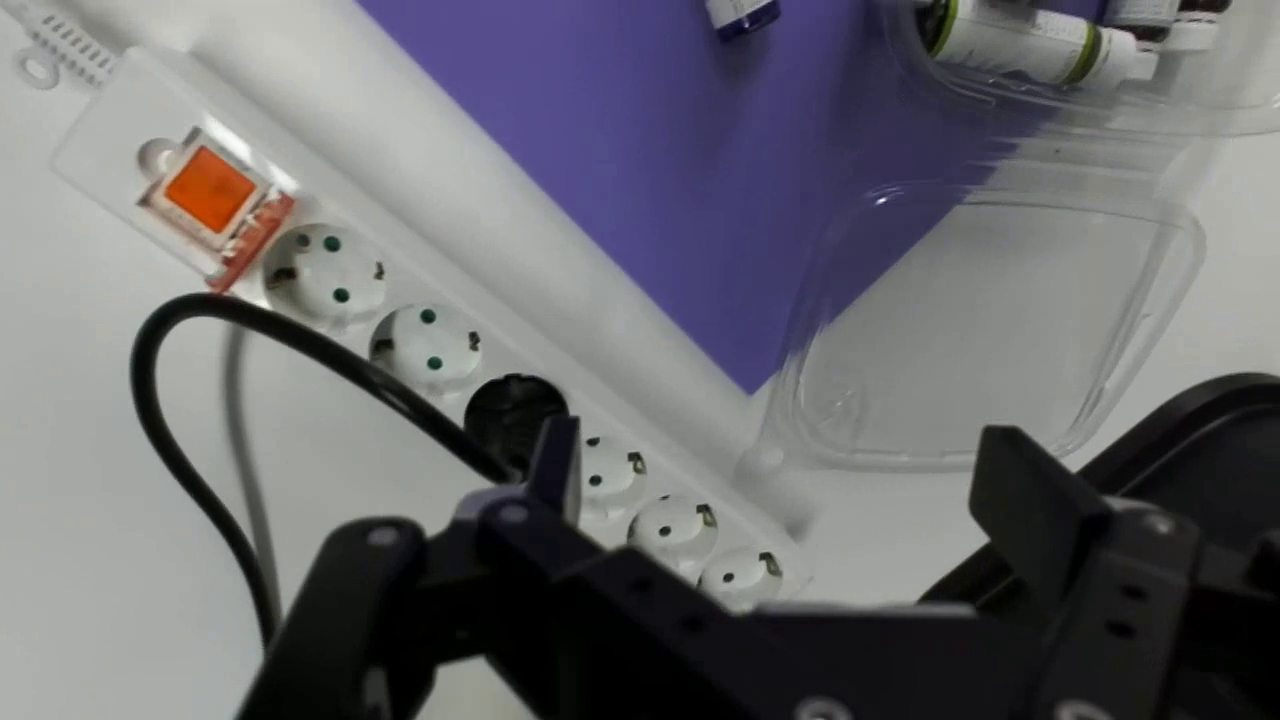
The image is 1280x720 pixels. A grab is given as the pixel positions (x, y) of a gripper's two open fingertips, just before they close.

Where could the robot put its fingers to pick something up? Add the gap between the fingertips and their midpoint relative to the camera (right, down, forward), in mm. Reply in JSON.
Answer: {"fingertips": [[283, 401], [424, 279]], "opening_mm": 57, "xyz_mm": [-86, -7, 218]}

